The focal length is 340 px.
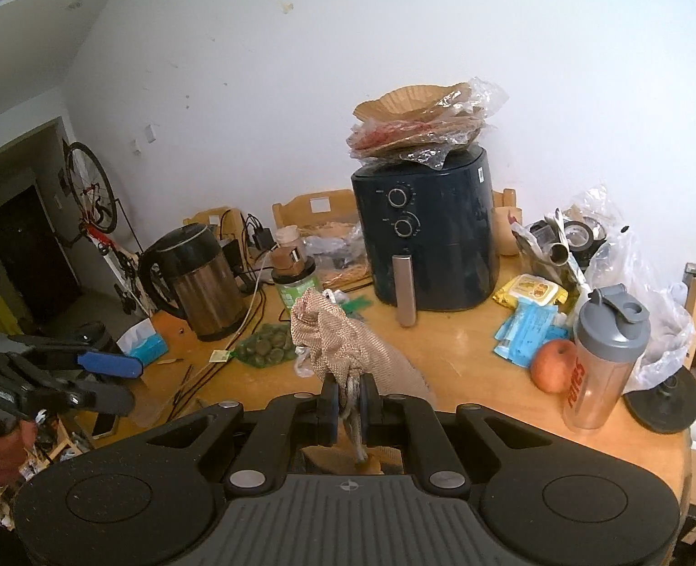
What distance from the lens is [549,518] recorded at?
4.0cm

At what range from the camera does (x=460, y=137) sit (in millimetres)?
444

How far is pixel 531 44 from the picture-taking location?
54.6 centimetres

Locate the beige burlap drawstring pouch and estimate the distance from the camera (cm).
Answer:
(344, 343), 15.5 cm

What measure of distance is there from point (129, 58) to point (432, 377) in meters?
1.862

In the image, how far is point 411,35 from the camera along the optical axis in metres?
0.674

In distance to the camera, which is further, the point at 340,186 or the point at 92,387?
the point at 340,186

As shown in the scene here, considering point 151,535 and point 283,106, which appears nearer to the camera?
point 151,535

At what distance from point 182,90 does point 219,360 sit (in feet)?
3.758

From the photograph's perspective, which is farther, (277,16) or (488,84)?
(277,16)

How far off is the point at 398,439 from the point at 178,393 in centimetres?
63.5

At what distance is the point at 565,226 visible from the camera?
0.512 m

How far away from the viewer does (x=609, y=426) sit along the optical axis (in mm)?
318

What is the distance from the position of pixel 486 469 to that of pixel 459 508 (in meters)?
0.023

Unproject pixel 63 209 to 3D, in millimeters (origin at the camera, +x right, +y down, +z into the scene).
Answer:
(-3099, -847, 2690)

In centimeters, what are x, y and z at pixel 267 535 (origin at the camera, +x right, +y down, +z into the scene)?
(-1.3, 3.9, 4.1)

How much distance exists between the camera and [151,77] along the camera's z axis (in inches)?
45.24

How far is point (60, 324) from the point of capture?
122.51 inches
